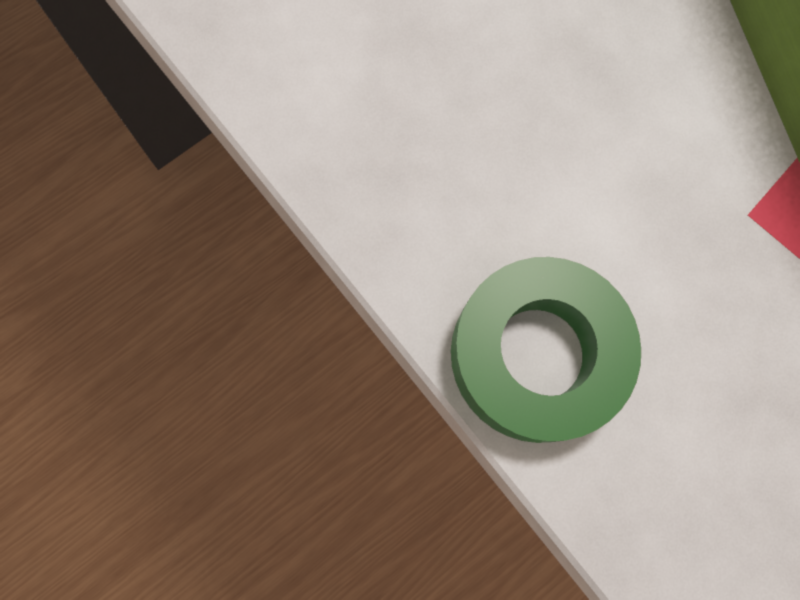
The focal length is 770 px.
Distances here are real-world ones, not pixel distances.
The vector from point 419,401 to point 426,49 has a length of 0.801 metres.
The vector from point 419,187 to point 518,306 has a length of 0.061 metres.
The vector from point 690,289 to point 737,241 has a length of 0.026 metres.
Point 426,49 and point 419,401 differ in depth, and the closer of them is point 426,49.
